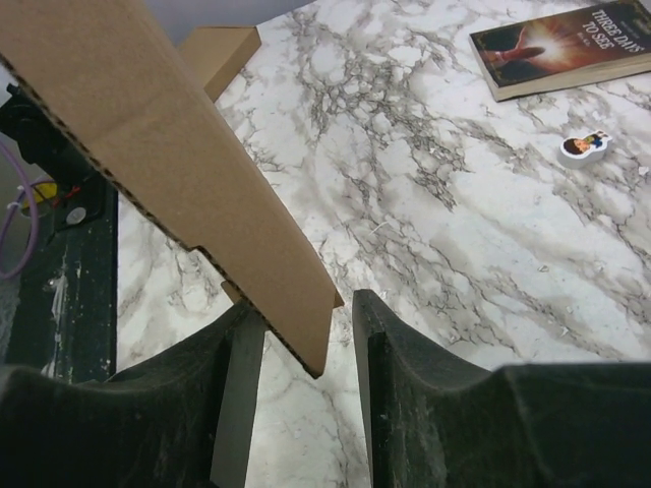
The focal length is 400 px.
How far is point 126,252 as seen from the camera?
0.489 metres

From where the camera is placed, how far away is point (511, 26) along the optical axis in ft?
1.785

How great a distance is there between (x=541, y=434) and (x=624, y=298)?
1.225ft

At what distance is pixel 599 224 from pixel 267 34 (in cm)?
61.2

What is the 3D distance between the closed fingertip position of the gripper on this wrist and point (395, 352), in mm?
67

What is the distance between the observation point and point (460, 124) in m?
0.477

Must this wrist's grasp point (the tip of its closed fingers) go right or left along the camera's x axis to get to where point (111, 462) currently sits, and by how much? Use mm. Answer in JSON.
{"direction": "left", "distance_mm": 19}

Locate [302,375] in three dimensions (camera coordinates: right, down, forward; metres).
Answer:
(-0.022, 0.115, 0.354)

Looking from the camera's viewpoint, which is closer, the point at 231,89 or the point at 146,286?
the point at 146,286

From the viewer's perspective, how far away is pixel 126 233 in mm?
508

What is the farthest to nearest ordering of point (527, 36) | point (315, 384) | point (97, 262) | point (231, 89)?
point (231, 89)
point (527, 36)
point (97, 262)
point (315, 384)

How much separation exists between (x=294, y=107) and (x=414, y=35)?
8.57 inches

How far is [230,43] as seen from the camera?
65.6 centimetres

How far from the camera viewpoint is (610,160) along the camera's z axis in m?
0.401

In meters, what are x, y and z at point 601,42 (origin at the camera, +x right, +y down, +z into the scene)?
(0.334, -0.248, 0.482)

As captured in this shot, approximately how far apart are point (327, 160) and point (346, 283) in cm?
17.6

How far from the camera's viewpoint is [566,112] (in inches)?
17.68

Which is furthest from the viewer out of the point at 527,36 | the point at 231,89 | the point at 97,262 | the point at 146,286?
the point at 231,89

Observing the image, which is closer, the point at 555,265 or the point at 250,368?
the point at 250,368

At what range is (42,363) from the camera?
42.3 cm

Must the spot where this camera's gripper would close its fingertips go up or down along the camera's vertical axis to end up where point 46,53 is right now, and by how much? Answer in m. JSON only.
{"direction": "up", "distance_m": 0.055}

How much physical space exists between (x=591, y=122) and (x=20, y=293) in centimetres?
69.7

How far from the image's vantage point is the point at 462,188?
16.68 inches

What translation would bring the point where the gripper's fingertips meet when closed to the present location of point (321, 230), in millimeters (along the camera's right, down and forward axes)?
(1, -35, 288)

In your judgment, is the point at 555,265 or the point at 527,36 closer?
the point at 555,265

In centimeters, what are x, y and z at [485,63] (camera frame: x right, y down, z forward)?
(20.3, -23.4, 50.9)

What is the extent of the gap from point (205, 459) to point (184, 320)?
36.6 centimetres
